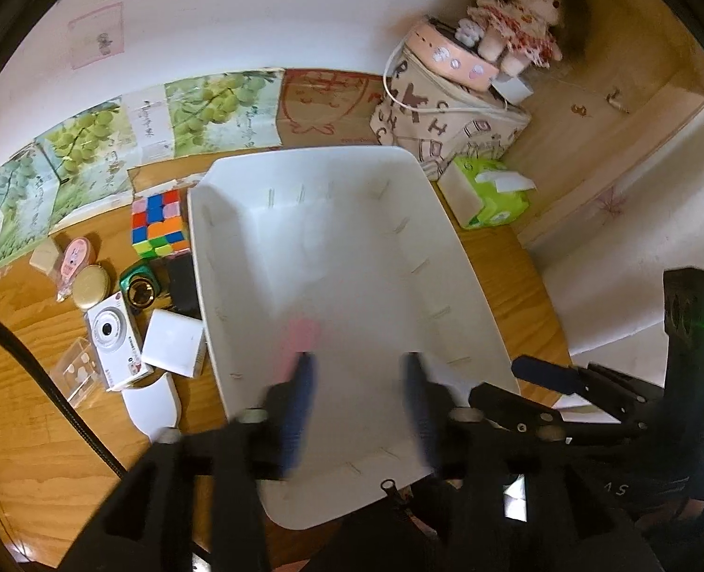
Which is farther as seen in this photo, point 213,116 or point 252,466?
point 213,116

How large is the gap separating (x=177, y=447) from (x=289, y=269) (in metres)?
0.256

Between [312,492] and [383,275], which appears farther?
[383,275]

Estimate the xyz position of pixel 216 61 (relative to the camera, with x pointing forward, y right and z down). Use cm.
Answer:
(24.4, -16.6, -27.3)

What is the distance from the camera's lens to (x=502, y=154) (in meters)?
0.403

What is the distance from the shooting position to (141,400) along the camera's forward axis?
0.643ft

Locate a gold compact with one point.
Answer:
[92,288]

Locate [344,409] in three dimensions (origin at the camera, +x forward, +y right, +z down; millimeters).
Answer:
(271, -8, 123)

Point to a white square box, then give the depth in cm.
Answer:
[172,345], 21.8 cm

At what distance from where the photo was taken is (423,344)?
12.62 inches

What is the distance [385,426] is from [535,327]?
0.294m

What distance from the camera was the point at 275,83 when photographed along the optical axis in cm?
31.1

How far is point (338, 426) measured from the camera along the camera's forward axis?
0.262m

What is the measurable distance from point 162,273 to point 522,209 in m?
0.519

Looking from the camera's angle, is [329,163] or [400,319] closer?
[329,163]

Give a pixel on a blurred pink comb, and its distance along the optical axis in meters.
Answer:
(299, 340), 0.284 meters

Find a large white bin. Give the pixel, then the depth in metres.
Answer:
(337,199), 0.360 metres

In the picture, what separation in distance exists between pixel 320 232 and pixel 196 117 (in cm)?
25.2

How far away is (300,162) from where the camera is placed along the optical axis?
277mm

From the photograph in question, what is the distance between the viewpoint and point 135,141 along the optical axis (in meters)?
0.286

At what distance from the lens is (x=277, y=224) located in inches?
12.79
